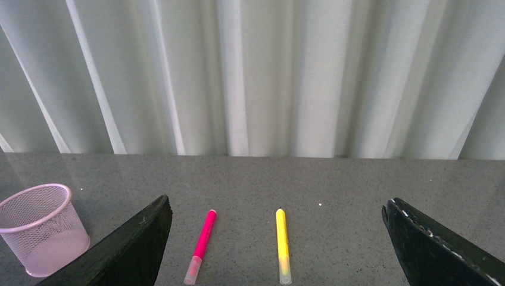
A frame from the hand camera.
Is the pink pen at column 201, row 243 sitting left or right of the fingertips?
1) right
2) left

2)

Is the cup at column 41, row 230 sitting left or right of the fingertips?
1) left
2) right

1)

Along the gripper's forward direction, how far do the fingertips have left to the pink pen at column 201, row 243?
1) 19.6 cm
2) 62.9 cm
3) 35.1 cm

1)

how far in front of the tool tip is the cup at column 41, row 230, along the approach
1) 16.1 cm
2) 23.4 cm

1)

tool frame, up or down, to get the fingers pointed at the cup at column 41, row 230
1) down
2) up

1)

